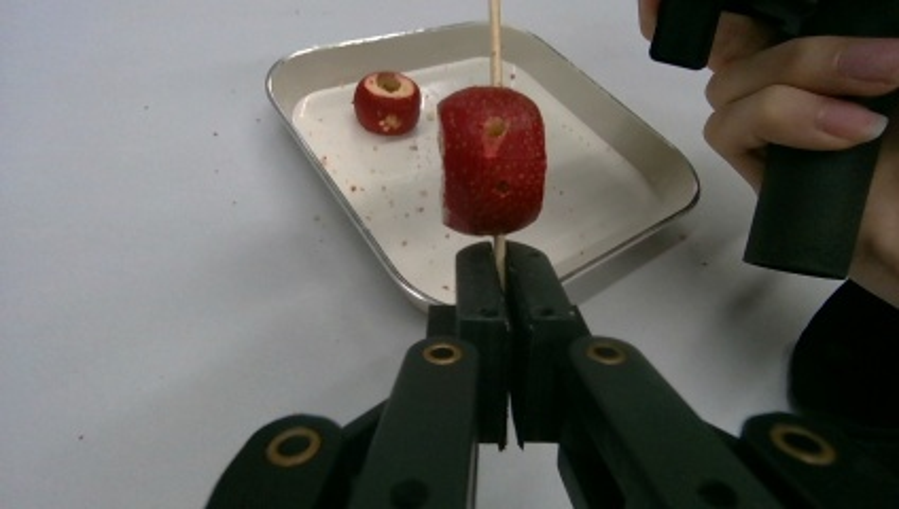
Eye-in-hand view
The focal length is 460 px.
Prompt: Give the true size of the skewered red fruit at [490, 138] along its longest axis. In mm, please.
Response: The overall length of the skewered red fruit at [490, 138] works out to 27mm.

